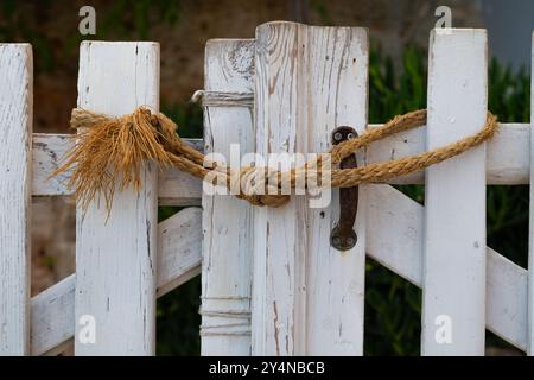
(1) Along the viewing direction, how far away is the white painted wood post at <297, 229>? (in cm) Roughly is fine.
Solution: 157
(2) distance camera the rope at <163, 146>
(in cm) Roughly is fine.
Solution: 156
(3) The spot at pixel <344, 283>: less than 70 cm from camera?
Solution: No
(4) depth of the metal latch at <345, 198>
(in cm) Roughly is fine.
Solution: 156
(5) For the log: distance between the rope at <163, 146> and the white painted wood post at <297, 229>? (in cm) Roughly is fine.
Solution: 20
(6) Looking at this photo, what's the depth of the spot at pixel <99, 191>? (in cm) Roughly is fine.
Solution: 158
